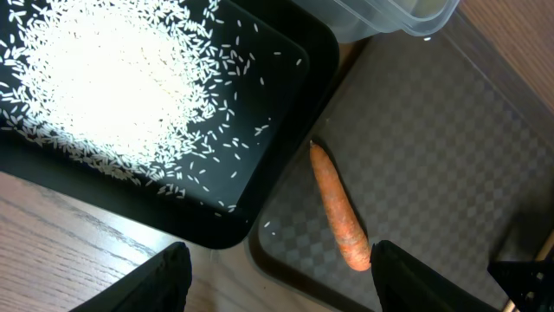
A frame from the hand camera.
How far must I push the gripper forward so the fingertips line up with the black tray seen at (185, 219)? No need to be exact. The gripper's remaining advance to be level with the black tray seen at (185, 219) is 112 mm.
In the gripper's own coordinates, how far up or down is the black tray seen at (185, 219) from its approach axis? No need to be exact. In the end effector's frame, the vertical correction needed to align with the black tray seen at (185, 219) is 75 mm down.
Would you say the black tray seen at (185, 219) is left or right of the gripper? From the hand's current position, the black tray seen at (185, 219) is to the left.
